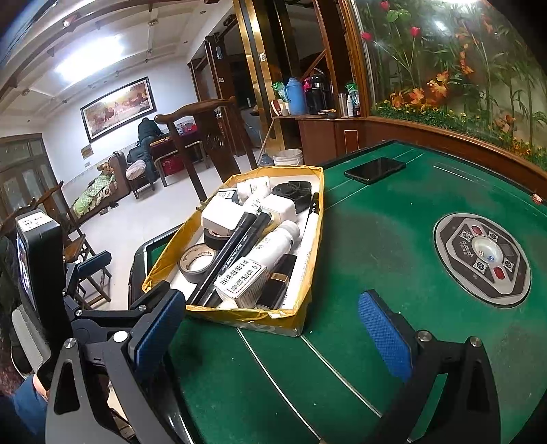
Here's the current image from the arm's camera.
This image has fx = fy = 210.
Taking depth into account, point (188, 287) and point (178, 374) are 0.115 m apart.
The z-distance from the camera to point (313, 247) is 0.197 m.
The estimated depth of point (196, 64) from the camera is 3.441 m.
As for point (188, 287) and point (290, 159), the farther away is point (290, 159).
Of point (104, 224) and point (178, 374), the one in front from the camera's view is point (178, 374).
